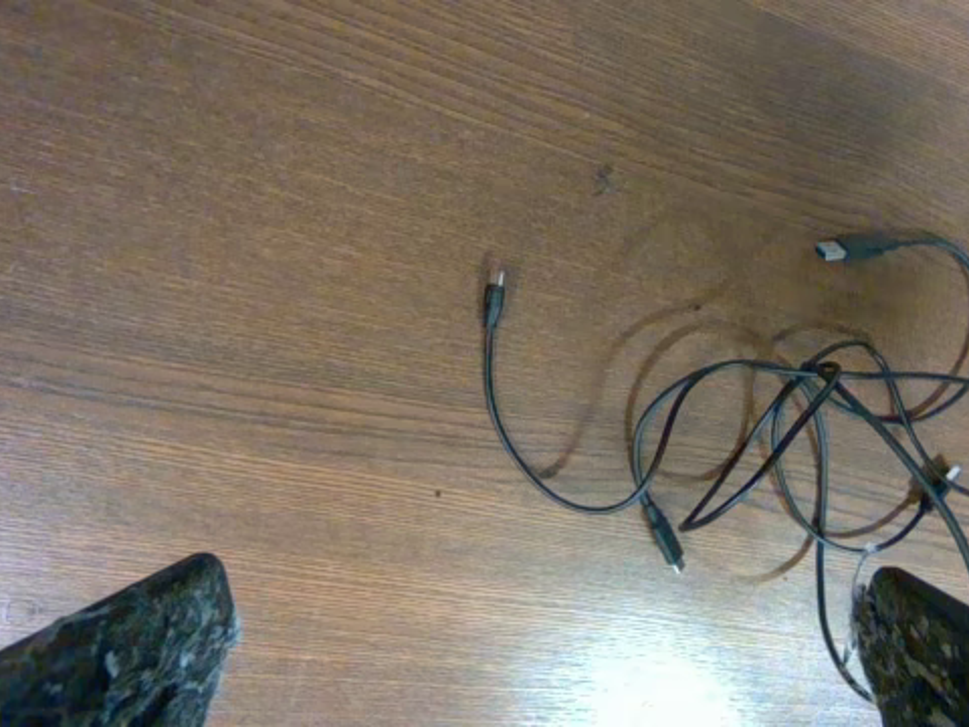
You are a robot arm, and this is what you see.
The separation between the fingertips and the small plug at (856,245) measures 34.6 centimetres.
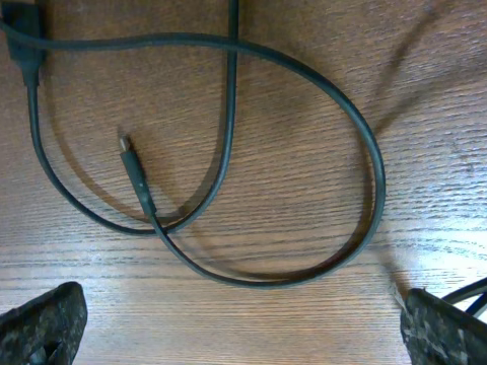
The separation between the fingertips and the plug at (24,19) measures 16.0 centimetres.
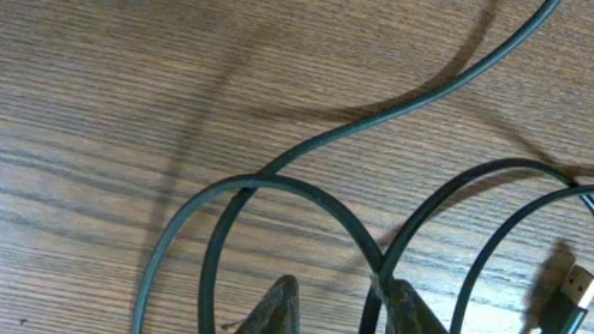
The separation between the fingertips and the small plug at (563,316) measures 12.4 centimetres.
